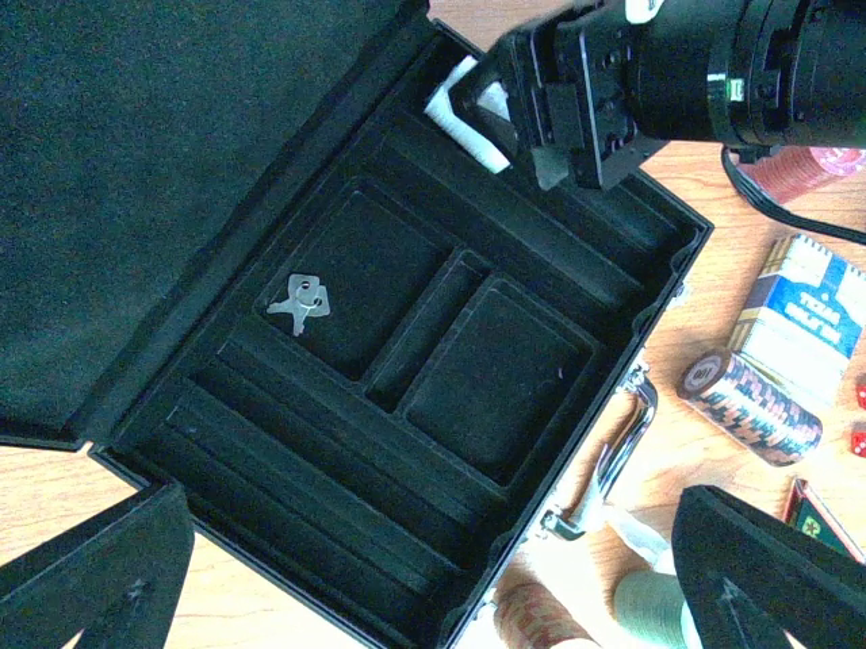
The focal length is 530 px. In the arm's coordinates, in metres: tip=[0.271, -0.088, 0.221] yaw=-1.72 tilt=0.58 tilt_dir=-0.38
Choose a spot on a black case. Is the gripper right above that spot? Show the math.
Black case: pixel (371, 459)
Spot straight below the gripper: (379, 435)
Gap right in the picture ≈ -0.004 m
Gap up in the picture ≈ -0.012 m
Picture right, in the arm's axes = (cos(yaw), sin(yaw)) = (cos(-1.72), sin(-1.72)) = (-0.149, -0.989)
Picture up, in the arm's axes = (-sin(yaw), cos(yaw)) = (0.989, -0.149)
Move = gap right * picture right + gap up * picture up = -0.004 * (-0.149, -0.989) + (-0.012) * (0.989, -0.149) = (-0.011, 0.006) m
Target = tip + move = (0.271, -0.088) + (-0.011, 0.006) = (0.260, -0.082) m
Length of the move = sqrt((-0.011)^2 + 0.006^2) = 0.013 m
Lined up (within 0.02 m)? 0.013 < 0.02, so yes
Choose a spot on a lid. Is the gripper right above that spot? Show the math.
Lid: pixel (149, 114)
Spot straight below the gripper: (379, 435)
Gap right in the picture ≈ -0.095 m
Gap up in the picture ≈ 0.130 m
Picture right, in the arm's axes = (cos(yaw), sin(yaw)) = (cos(-1.72), sin(-1.72)) = (-0.149, -0.989)
Picture up, in the arm's axes = (-sin(yaw), cos(yaw)) = (0.989, -0.149)
Move = gap right * picture right + gap up * picture up = -0.095 * (-0.149, -0.989) + 0.130 * (0.989, -0.149) = (0.143, 0.075) m
Target = tip + move = (0.271, -0.088) + (0.143, 0.075) = (0.414, -0.013) m
Length of the move = sqrt(0.143^2 + 0.075^2) = 0.161 m
Lined up (within 0.02 m)? 0.161 >= 0.02, so no
